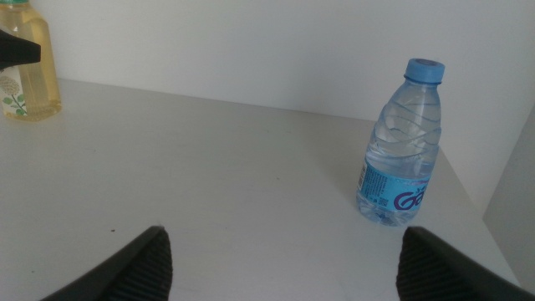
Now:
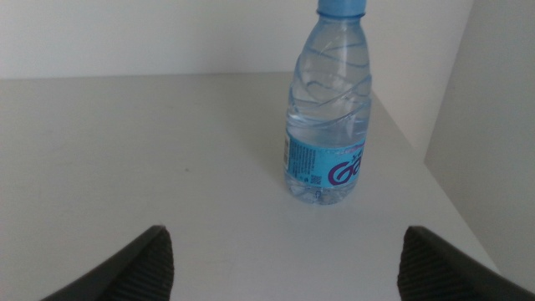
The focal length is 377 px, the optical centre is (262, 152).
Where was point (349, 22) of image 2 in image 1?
[428, 86]
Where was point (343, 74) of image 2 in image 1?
[419, 123]
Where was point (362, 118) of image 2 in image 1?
[428, 162]
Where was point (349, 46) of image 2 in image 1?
[425, 104]
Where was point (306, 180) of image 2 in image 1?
[375, 200]
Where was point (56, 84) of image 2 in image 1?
[180, 100]
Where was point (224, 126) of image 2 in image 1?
[309, 153]
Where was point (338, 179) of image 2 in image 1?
[401, 205]
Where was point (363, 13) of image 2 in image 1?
[439, 82]
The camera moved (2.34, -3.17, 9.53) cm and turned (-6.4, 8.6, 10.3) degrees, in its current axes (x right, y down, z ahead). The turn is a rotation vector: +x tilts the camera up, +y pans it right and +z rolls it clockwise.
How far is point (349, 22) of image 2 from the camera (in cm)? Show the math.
In image 1: (428, 86)
Lens distortion: small
With the camera's turn undone = (428, 86) rotated by (6.4, -8.6, -10.3) degrees = (351, 23)
Shift in x = 351 − 349 = 2 px, too small to triangulate
Depth ≈ 24.5 cm
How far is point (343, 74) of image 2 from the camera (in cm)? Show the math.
In image 1: (419, 123)
Lens distortion: small
With the camera's turn undone = (419, 123) rotated by (6.4, -8.6, -10.3) degrees = (347, 61)
Shift in y = 61 − 74 = -13 px
Pixels from centre = 61 − 152 = -91 px
Depth = (focal length × move down − pixels from centre × move ahead) ÷ shift = (377 × (-3.17) − (-91) × 9.53) ÷ (-13) = (-1195.09 − (-867.23)) ÷ (-13) = -327.86 ÷ (-13) = 25.2 cm
